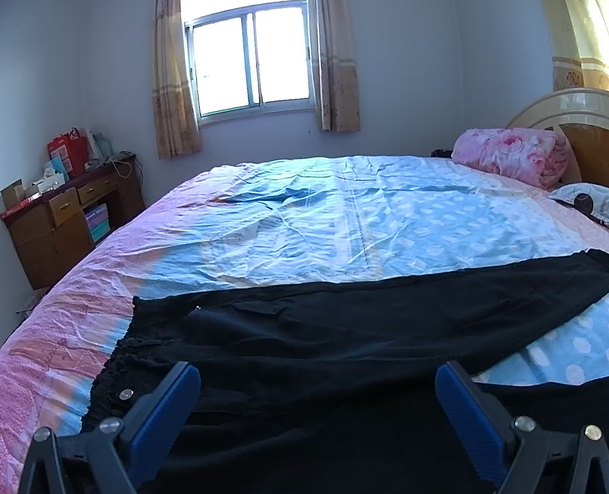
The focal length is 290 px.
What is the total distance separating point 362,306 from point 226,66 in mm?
2449

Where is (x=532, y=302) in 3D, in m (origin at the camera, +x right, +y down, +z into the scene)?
(0.316, 0.065, 0.293)

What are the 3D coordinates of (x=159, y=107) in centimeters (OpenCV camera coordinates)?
(-119.9, -119.2, 193.0)

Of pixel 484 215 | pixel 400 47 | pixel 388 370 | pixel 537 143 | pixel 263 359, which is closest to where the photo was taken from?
pixel 388 370

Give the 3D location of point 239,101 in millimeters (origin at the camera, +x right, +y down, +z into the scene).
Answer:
(-553, -1247, 2149)

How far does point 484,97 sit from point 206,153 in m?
2.293

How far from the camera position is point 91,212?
1616 mm

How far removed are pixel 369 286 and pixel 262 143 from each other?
2.085 metres

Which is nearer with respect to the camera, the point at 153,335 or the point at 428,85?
the point at 153,335

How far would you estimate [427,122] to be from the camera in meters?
2.076

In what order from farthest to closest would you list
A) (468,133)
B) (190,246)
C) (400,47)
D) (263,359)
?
(400,47) → (468,133) → (190,246) → (263,359)

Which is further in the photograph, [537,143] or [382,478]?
[537,143]

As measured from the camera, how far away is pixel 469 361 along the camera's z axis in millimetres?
227

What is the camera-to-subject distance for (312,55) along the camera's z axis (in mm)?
1838

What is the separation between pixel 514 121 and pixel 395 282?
5.842 feet

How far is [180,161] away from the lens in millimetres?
2227

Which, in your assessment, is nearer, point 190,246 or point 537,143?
point 190,246

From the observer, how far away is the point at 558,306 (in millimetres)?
279

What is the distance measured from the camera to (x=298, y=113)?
2.105 metres

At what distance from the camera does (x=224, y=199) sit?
0.825 m

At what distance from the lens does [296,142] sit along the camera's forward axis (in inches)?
86.69

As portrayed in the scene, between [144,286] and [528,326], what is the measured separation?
56.1 centimetres

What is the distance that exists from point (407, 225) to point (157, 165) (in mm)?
2363
